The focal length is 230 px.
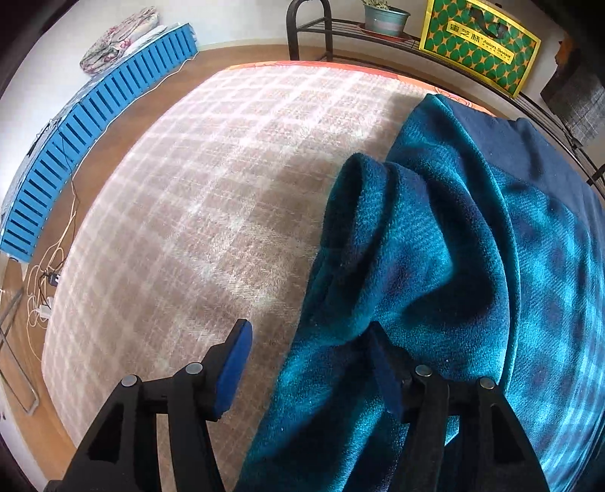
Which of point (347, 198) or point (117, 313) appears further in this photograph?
point (117, 313)

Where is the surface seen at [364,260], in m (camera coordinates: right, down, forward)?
(0.026, 0.000, 0.098)

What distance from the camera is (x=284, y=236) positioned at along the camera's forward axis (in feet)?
0.472

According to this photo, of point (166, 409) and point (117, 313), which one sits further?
point (117, 313)

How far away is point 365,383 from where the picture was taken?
0.094m

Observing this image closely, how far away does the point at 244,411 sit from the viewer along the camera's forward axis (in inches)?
4.36

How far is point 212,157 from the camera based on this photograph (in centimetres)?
18.1

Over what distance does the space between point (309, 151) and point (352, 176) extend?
0.070 m

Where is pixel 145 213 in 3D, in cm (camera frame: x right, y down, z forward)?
(-14.3, -4.3, 17.1)

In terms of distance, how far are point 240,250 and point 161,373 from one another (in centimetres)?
10.3

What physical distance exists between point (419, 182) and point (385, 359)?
0.296 ft

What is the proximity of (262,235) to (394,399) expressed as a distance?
118mm

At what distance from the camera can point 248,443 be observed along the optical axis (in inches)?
4.07

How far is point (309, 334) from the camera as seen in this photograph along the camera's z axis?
0.105 meters

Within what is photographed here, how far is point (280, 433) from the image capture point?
9.0 centimetres

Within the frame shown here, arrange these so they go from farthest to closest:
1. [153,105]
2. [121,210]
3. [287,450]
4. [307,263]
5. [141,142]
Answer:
[153,105], [141,142], [121,210], [307,263], [287,450]

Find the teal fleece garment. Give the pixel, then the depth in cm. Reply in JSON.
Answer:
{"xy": [435, 265], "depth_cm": 10.0}

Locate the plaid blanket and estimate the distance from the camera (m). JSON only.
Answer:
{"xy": [197, 212], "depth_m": 0.161}

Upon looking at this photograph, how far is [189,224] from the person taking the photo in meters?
0.158
